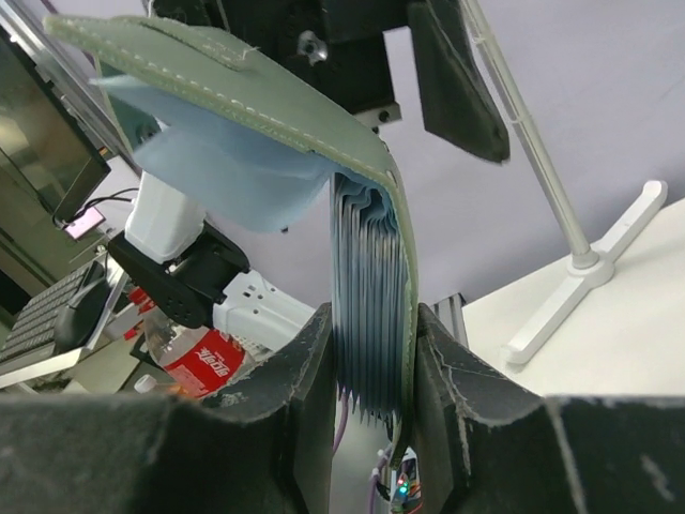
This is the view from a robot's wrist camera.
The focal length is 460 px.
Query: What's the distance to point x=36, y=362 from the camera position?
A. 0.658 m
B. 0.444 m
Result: A
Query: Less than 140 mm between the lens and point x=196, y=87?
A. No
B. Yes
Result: B
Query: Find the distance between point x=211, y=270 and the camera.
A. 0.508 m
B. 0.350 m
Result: A
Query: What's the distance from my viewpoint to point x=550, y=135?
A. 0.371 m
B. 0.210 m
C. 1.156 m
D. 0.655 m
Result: D
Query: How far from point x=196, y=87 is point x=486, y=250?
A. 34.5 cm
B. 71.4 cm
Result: B
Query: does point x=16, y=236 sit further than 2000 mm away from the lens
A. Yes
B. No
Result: A
